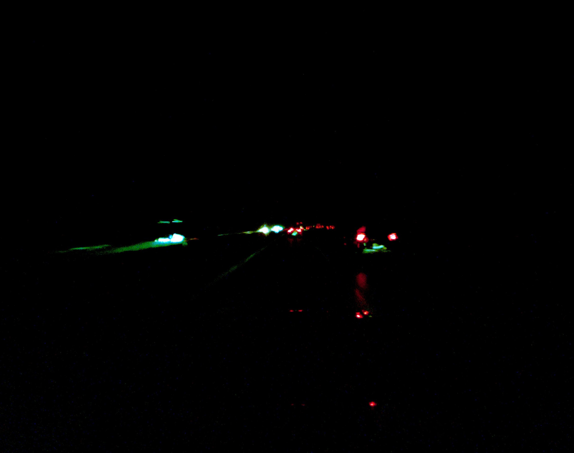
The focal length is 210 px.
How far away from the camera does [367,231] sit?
8.44 metres

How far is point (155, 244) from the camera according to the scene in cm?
822

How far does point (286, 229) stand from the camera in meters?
28.9

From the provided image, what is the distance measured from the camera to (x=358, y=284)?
19.1 feet

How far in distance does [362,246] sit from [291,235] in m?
20.7

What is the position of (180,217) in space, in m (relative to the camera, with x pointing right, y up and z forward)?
(-16.26, 1.06, 31.61)

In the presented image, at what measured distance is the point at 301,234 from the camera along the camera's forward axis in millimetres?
28906

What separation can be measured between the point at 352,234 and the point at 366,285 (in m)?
5.22

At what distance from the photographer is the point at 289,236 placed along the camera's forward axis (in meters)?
28.9

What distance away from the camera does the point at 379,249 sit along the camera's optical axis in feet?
26.7

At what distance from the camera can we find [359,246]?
8497mm

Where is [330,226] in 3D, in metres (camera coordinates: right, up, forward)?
(13.31, -0.30, 72.39)

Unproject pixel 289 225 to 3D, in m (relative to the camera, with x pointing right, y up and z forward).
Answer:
(-0.21, -0.02, 28.83)

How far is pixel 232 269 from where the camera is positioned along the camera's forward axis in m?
7.94
